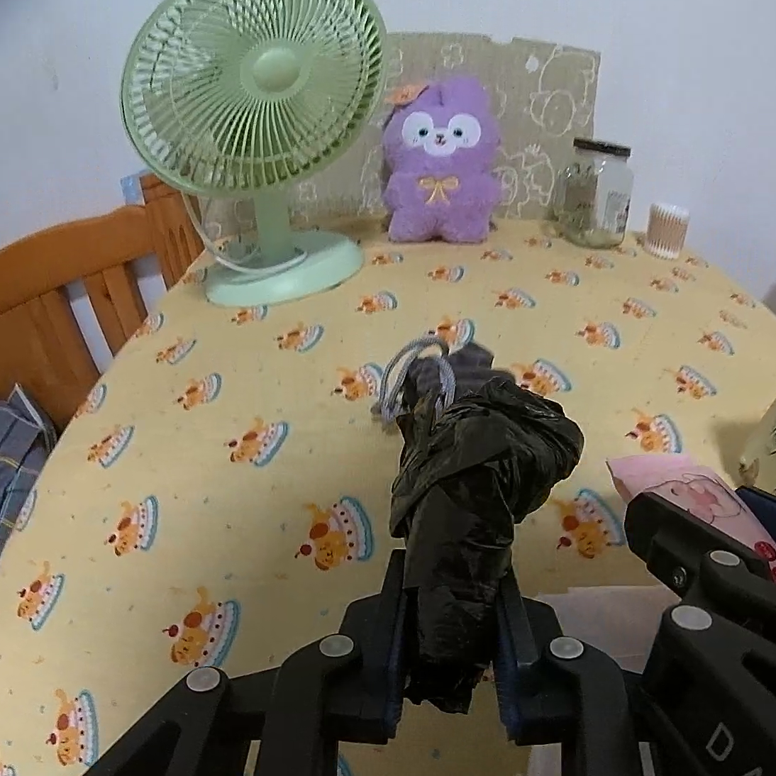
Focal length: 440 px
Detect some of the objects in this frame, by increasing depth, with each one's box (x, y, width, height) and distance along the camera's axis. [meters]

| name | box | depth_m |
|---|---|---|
| purple plush toy | [383, 77, 119, 166] | 0.404 |
| clear glass jar | [555, 138, 78, 110] | 0.440 |
| cotton swab container | [645, 204, 44, 55] | 0.462 |

